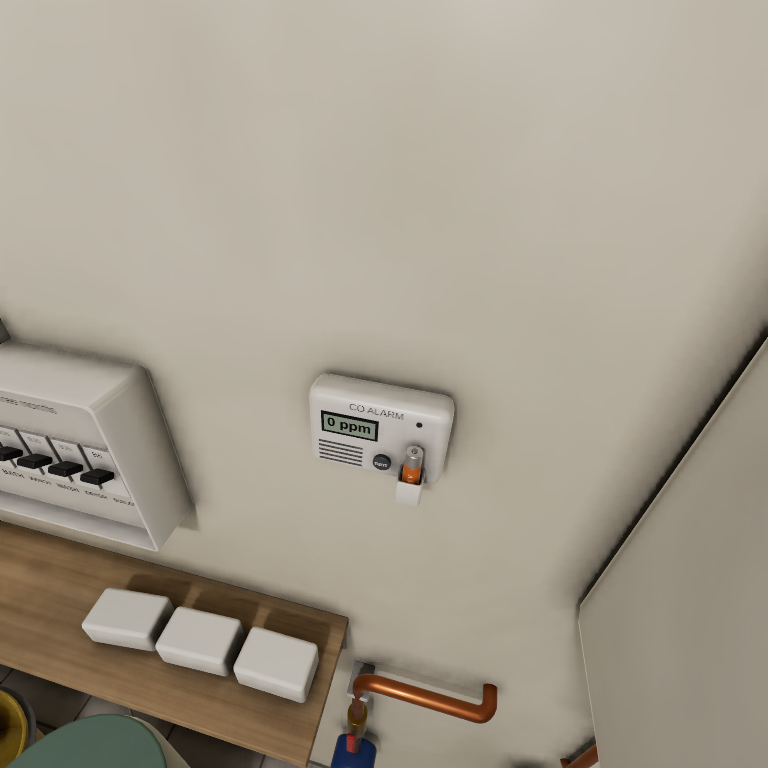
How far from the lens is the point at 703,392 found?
0.943ft

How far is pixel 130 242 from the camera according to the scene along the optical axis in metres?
0.33

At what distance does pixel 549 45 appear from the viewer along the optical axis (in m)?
0.20

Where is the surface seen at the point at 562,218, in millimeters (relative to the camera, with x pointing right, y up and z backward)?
(108, 100, -246)

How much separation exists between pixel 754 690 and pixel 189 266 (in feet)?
1.45

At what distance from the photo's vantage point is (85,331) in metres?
0.40

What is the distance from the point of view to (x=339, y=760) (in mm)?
842

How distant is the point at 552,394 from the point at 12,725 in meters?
1.89

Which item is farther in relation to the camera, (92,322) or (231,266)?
(92,322)

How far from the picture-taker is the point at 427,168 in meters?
0.25

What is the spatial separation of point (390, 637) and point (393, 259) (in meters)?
0.58

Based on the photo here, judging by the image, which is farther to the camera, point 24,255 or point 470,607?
point 470,607

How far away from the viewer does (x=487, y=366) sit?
31.5 centimetres

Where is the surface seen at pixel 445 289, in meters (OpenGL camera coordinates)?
(0.044, 0.067, -0.288)

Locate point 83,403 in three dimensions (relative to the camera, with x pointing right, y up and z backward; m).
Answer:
(-0.259, -0.017, -0.350)

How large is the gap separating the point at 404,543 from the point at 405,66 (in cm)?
43.7

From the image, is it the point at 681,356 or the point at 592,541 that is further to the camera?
the point at 592,541

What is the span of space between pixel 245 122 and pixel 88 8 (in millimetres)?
106

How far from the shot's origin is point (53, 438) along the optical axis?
1.367 ft

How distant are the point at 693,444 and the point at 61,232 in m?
0.52

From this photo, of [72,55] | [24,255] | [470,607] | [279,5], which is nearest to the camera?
[279,5]

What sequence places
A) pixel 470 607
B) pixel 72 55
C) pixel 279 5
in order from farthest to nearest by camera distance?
pixel 470 607, pixel 72 55, pixel 279 5

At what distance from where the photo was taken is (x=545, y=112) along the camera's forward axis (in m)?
0.22
